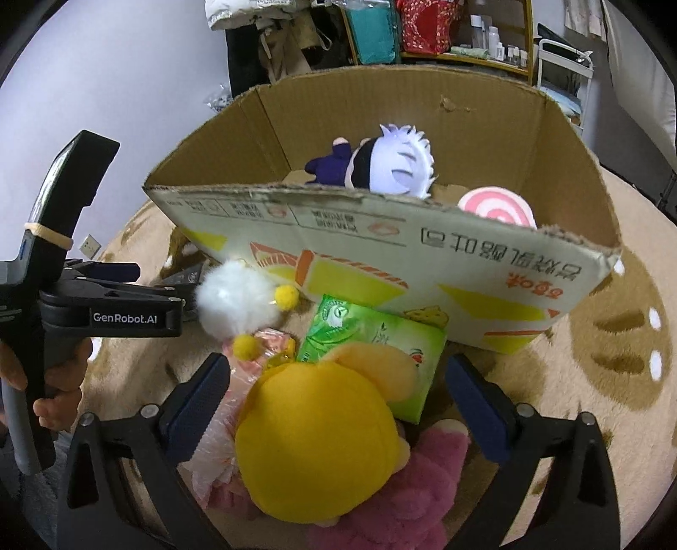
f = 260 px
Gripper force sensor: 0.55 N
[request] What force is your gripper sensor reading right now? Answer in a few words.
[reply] 0.55 N
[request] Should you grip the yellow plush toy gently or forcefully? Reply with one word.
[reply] Gently
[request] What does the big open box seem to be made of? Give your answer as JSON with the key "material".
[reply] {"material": "cardboard"}
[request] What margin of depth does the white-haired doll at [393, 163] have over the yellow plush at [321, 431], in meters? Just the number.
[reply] 0.081
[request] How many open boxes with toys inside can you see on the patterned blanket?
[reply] Just one
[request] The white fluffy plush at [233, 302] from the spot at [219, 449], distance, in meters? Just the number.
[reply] 0.094
